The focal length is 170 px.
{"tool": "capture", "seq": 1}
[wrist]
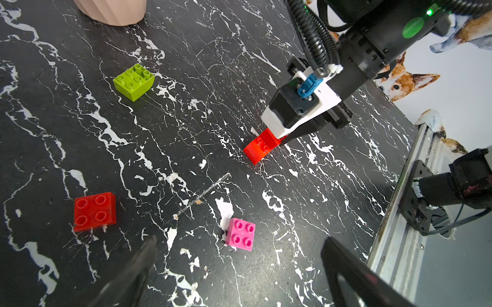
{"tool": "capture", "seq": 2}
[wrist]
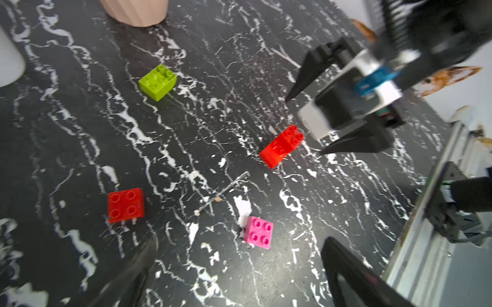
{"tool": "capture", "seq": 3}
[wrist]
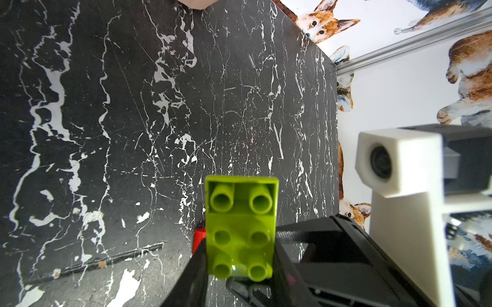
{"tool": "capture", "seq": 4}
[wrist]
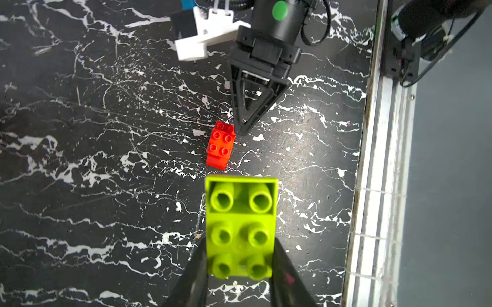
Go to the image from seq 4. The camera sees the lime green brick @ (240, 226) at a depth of 81 millimeters.
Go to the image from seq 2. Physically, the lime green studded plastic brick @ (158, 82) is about 52 millimeters in length.
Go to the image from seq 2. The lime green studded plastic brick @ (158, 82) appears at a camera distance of 266 millimeters.
